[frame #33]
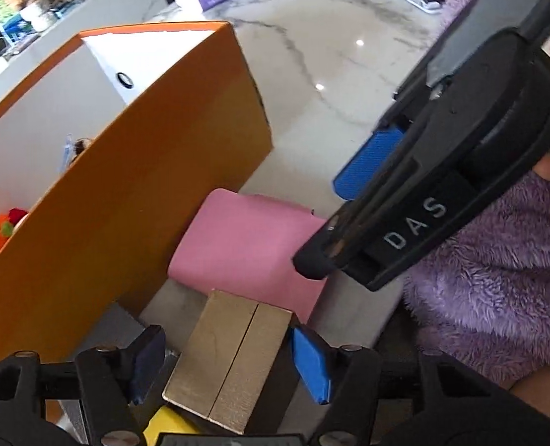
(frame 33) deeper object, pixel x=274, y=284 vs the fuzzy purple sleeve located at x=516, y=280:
Pixel x=274, y=284.
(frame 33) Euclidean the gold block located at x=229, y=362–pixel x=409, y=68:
0.309m.
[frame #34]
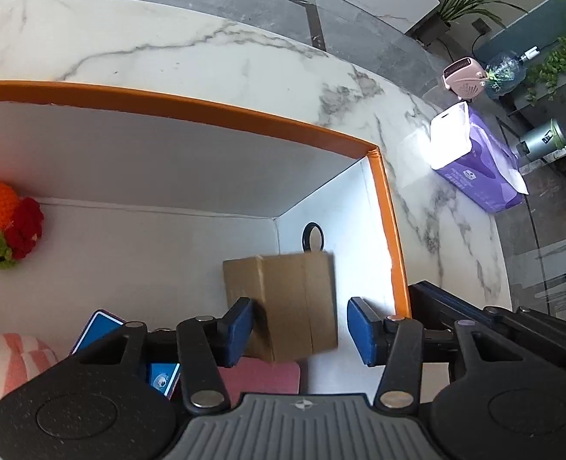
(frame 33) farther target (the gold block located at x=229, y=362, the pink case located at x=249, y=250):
The pink case.
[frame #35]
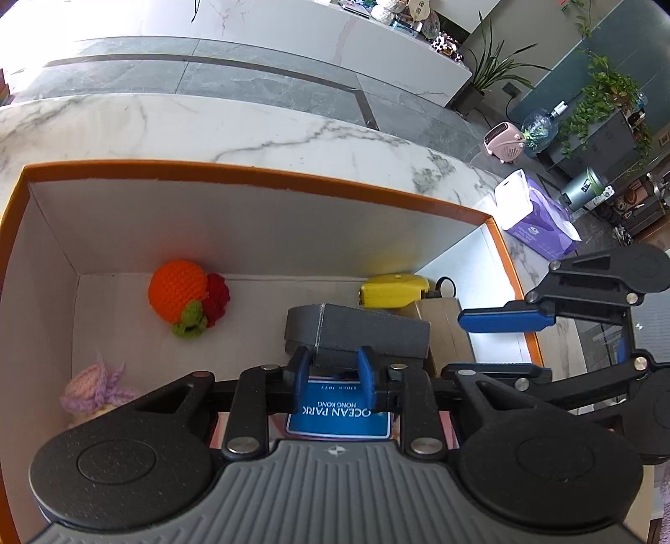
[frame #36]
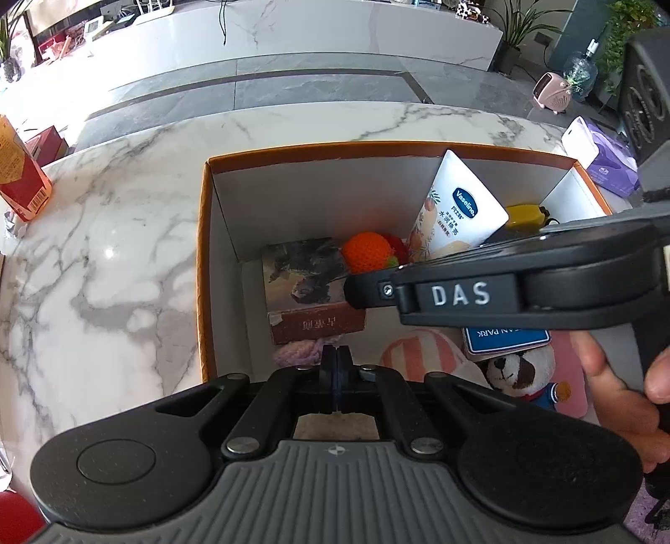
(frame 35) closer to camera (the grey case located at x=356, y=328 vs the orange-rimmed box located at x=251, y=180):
The orange-rimmed box.
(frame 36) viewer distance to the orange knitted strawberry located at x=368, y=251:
0.223m.
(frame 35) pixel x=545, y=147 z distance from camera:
1.954m.
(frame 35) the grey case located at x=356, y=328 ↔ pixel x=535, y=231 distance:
0.412m.
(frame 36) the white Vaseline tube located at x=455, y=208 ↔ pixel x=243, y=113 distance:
0.299m.
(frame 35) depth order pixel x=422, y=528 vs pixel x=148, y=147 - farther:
Pixel x=148, y=147.
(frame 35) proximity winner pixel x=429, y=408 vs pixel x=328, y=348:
Pixel x=429, y=408.
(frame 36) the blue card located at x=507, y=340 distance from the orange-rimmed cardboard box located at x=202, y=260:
0.182m.
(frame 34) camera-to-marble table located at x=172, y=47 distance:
0.256m.
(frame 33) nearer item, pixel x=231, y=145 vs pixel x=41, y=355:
Pixel x=41, y=355.
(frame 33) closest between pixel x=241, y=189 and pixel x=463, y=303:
Pixel x=463, y=303.
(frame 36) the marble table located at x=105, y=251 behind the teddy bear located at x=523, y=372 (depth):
0.073m.
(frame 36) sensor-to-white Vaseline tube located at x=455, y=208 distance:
0.186m.
